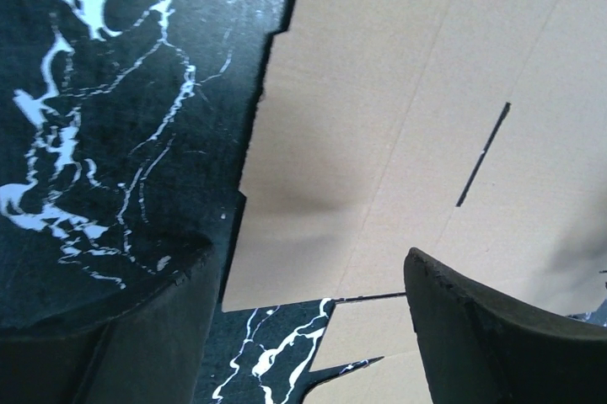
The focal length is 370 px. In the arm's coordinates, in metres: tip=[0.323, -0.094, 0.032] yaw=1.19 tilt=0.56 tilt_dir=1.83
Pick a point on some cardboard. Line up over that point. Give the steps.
Cardboard: pixel (394, 77)
Spot straight below the gripper: (294, 229)
Gap right in the picture ≈ 0.045 m
Gap up in the picture ≈ 0.061 m
Picture right, in the arm's axes = (cos(yaw), sin(yaw)) = (cos(1.19), sin(1.19)) = (0.372, 0.928)
Picture up, in the arm's axes = (-sin(yaw), cos(yaw)) = (-0.928, 0.372)
Move = gap right · picture right + gap up · picture up = 0.045 · (0.372, 0.928) + 0.061 · (-0.928, 0.372) = (-0.040, 0.064) m
Goal = tip + move = (0.323, -0.094) + (-0.040, 0.064) = (0.283, -0.030) m
Distance to move = √((-0.040)² + 0.064²) = 0.075 m
Already lined up (within 0.02 m)? 0.075 ≥ 0.02, so no
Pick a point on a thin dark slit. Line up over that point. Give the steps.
Thin dark slit: pixel (507, 107)
Spot straight below the gripper: (294, 229)
Gap right in the picture ≈ 0.116 m
Gap up in the picture ≈ 0.040 m
Picture right, in the arm's axes = (cos(yaw), sin(yaw)) = (cos(1.19), sin(1.19)) = (0.372, 0.928)
Picture up, in the arm's axes = (-sin(yaw), cos(yaw)) = (-0.928, 0.372)
Move = gap right · picture right + gap up · picture up = 0.116 · (0.372, 0.928) + 0.040 · (-0.928, 0.372) = (0.006, 0.123) m
Goal = tip + move = (0.323, -0.094) + (0.006, 0.123) = (0.329, 0.029) m
Distance to move = √(0.006² + 0.123²) = 0.123 m
Already lined up (within 0.02 m)? 0.123 ≥ 0.02, so no
